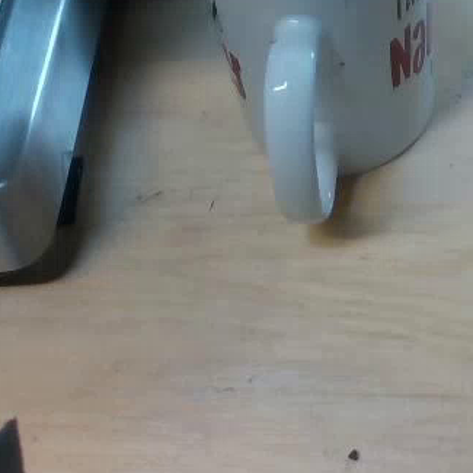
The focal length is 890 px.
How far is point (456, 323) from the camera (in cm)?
30.6
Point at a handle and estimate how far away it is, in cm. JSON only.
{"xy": [300, 149], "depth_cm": 27.7}
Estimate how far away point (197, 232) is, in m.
0.345
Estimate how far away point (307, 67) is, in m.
0.273
